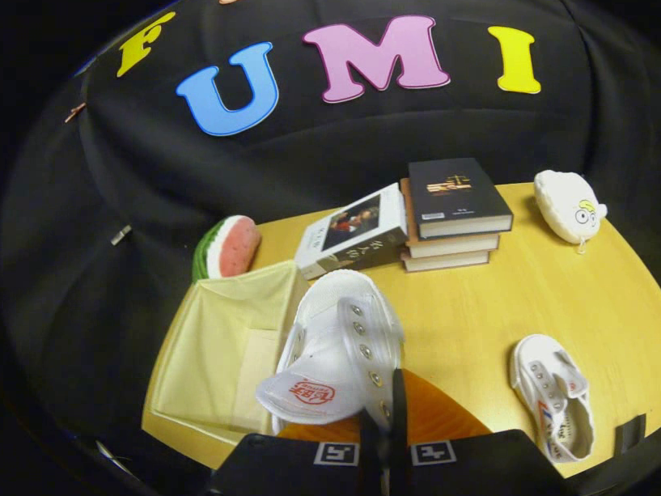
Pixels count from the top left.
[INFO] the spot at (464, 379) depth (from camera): 29.2 cm
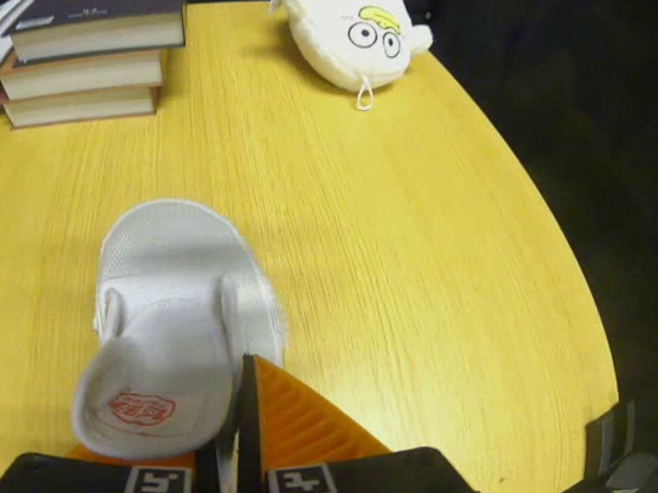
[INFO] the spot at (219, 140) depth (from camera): 35.3 cm
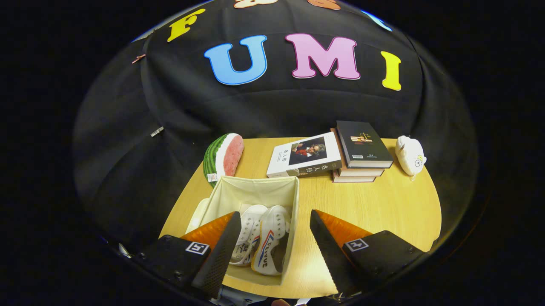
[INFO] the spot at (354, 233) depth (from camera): 8.5 cm
